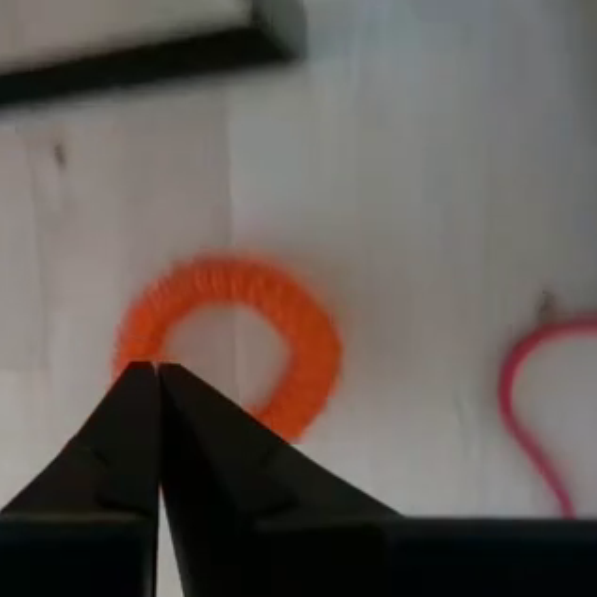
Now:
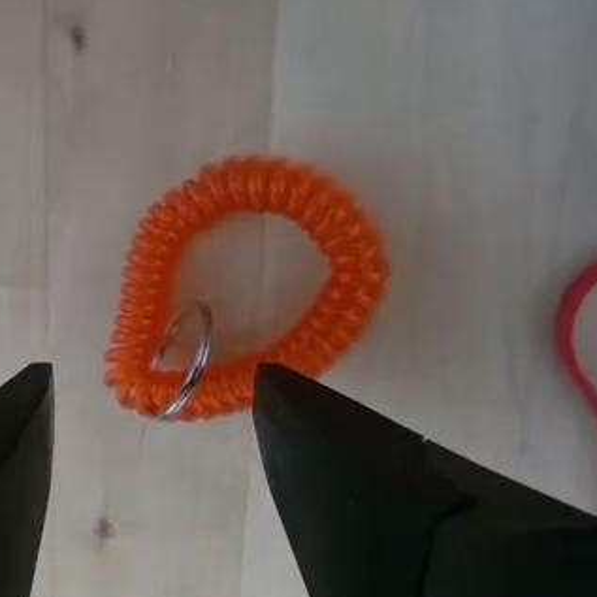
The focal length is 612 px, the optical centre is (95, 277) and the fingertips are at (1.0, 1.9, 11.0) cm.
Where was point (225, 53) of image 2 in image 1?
[185, 165]
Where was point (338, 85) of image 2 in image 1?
[283, 189]
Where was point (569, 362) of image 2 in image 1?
[513, 423]
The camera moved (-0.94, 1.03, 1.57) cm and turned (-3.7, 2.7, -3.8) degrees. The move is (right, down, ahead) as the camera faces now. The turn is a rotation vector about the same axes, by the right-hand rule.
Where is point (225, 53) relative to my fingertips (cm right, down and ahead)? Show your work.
In image 1: (185, 165)
Lens distortion: small
Corrected for the turn = (185, 165) rotated by (3.7, -2.7, 3.8) degrees = (165, 130)
Shift in y = 130 - 53 = 77 px
Pixels from centre = 130 - 277 = -147 px
Depth = (focal length × move down - pixels from centre × move ahead) / shift = (612 × 1.03 - (-147) × 1.57) / 77 = (630.36 - (-230.79)) / 77 = 861.15 / 77 = 11.2 cm
Right of the camera = (x - centre x) × depth / focal length = (225 - 95) × 11.2 / 612 = 2.4 cm
Down from the camera = (y - centre y) × depth / focal length = (53 - 277) × 11.2 / 612 = -4.1 cm
From the fingertips = (right, down, depth) - fingertips = (2.4, -4.1, 11.2) - (1.0, 1.9, 11.0) = (1.4, -6.0, 0.2) cm
Is that point where the fingertips would close? no
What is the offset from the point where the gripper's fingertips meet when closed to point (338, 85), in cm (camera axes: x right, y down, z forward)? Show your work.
In image 1: (283, 189)
Lens distortion: small
Corrected for the turn = (283, 189) rotated by (3.7, -2.7, 3.8) degrees = (260, 161)
Shift in x = 260 - 338 = -78 px
Pixels from centre = 260 - 95 = 165 px
Depth = (focal length × move right - pixels from centre × move ahead) / shift = (612 × (-0.94) - 165 × 1.57) / (-78) = (-575.28 - 259.05) / (-78) = -834.33 / (-78) = 10.7 cm
Right of the camera = (x - centre x) × depth / focal length = (338 - 95) × 10.7 / 612 = 4.2 cm
Down from the camera = (y - centre y) × depth / focal length = (85 - 277) × 10.7 / 612 = -3.4 cm
From the fingertips = (right, down, depth) - fingertips = (4.2, -3.4, 10.7) - (1.0, 1.9, 11.0) = (3.2, -5.3, -0.3) cm
Is that point where the fingertips would close? no
